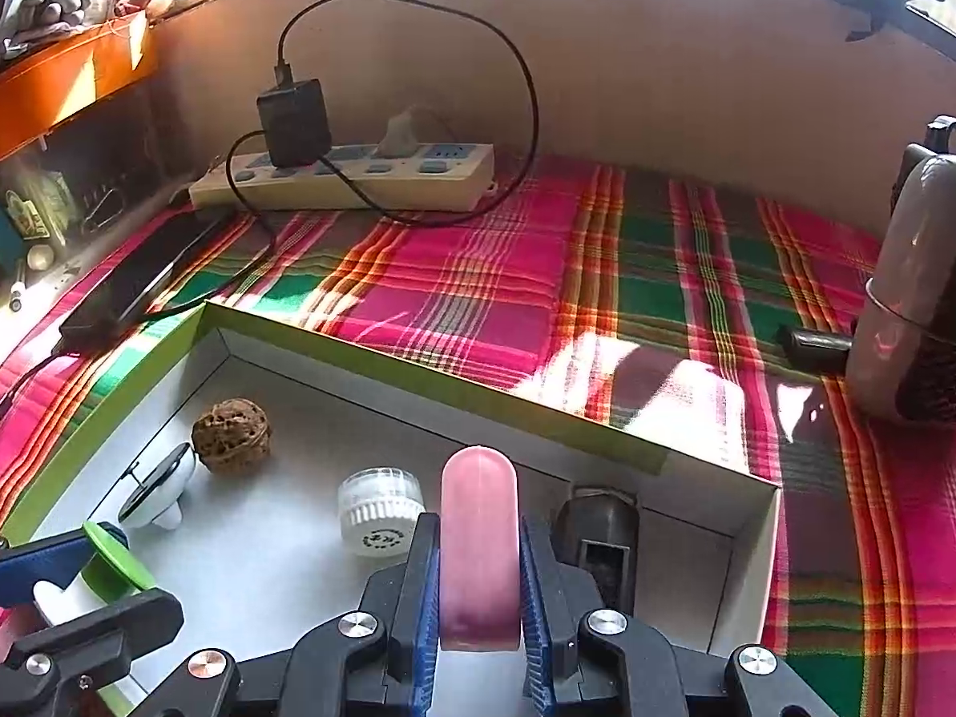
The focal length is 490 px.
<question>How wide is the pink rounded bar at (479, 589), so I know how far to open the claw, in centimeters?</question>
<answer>1.7cm</answer>
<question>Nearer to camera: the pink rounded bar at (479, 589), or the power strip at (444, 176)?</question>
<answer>the pink rounded bar</answer>
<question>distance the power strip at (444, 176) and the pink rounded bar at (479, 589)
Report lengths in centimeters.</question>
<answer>27.4cm</answer>
